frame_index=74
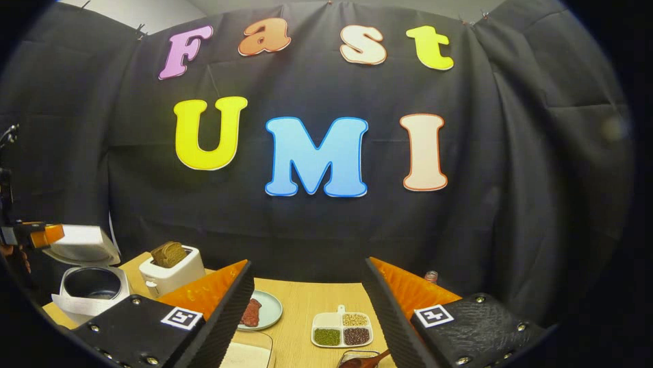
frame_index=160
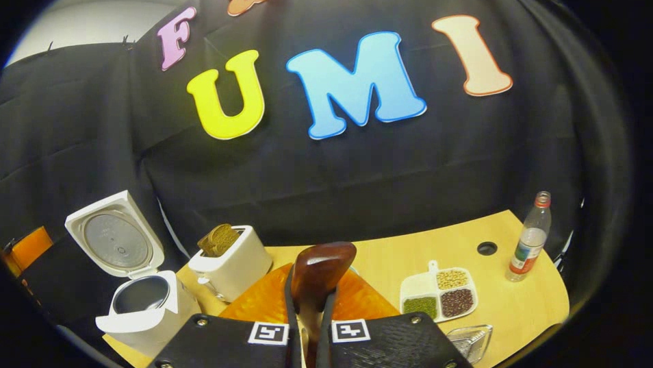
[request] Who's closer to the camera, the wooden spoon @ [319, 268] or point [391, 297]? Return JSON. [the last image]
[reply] {"value": "wooden spoon @ [319, 268]"}
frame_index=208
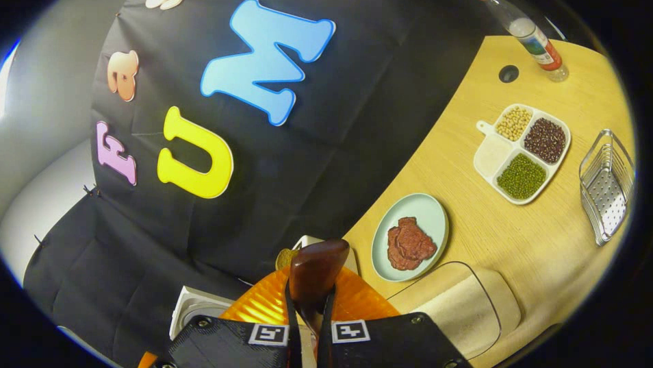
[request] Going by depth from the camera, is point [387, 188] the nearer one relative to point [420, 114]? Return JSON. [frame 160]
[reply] {"value": false}
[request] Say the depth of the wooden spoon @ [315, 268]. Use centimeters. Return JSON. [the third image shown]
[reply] {"value_cm": 8.7}
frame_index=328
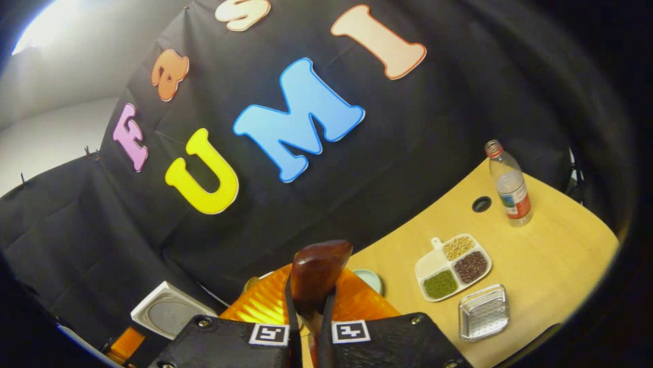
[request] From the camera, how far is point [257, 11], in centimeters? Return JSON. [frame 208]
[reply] {"value_cm": 37.7}
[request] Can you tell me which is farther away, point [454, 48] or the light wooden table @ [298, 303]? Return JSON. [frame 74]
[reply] {"value": "point [454, 48]"}
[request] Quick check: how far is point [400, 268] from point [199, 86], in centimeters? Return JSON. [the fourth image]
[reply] {"value_cm": 89.7}
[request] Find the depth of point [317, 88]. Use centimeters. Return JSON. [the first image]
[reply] {"value_cm": 69.0}
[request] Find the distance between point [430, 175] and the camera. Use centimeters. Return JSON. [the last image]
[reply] {"value_cm": 62.5}
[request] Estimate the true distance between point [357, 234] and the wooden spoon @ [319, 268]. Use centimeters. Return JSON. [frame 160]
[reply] {"value_cm": 62.2}
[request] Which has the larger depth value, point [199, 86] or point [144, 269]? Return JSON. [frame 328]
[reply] {"value": "point [144, 269]"}
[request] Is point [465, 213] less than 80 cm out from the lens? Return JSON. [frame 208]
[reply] {"value": true}
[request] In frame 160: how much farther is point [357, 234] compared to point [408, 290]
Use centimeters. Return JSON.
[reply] {"value_cm": 30.2}
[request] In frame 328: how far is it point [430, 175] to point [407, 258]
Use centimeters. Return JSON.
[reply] {"value_cm": 28.8}
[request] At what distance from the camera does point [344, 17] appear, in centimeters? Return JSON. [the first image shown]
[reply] {"value_cm": 66.9}
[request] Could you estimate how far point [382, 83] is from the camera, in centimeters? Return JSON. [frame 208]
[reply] {"value_cm": 48.0}
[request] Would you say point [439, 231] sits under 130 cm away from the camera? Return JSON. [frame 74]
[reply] {"value": true}
